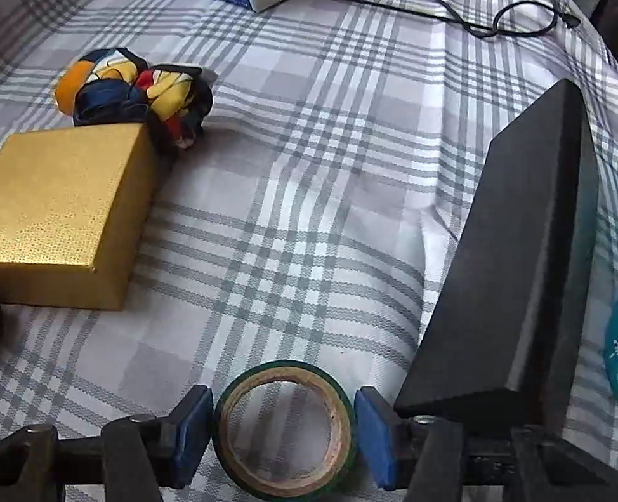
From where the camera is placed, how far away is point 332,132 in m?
0.254

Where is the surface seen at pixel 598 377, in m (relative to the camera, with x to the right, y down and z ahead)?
(0.132, 0.054, 0.181)

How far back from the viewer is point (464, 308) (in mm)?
162

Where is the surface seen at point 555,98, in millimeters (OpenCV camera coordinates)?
(113, -71, 189)

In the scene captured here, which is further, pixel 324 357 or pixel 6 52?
pixel 6 52

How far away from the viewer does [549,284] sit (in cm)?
13.0

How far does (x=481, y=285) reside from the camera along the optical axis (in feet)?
0.527

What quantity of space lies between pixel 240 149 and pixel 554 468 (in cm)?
20.7

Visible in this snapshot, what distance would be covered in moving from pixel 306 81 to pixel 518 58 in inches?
6.59

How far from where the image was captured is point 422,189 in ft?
0.755

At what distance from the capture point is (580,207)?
159 millimetres

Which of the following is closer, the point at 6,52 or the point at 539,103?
the point at 539,103

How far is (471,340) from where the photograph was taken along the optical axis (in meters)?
0.144

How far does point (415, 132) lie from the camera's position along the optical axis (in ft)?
0.839

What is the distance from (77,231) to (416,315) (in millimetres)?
143

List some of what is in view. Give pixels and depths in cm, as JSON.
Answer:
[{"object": "bundled scarf", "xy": [138, 92], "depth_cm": 21.6}, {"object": "checked cloth", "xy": [344, 140], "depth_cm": 25.0}, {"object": "gold box", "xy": [59, 216], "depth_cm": 17.9}, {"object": "tape roll", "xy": [285, 432], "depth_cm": 16.5}]

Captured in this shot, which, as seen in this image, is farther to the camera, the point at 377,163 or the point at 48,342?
the point at 377,163

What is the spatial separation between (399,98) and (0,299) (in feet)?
0.800
